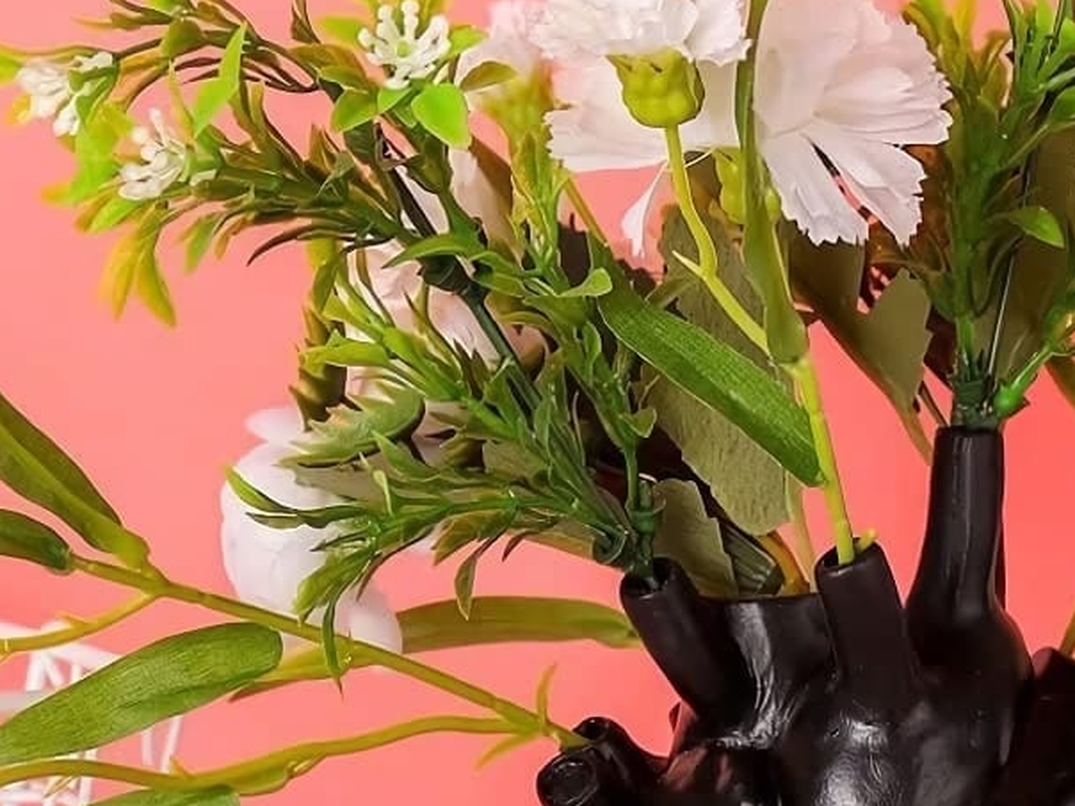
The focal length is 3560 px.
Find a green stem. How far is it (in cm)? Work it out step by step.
Location: (342, 646)
Endpoints: (80, 556), (575, 735)
Size in the image = sqrt((575 - 80)**2 + (735 - 556)**2) = 526 px
True size ~ 9.2 cm
Depth = focal length * true size / size in the image = 3560 * 9.2 / 526 = 62.3 cm
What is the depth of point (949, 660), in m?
0.618
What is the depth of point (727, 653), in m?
0.619
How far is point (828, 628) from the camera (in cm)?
60.5
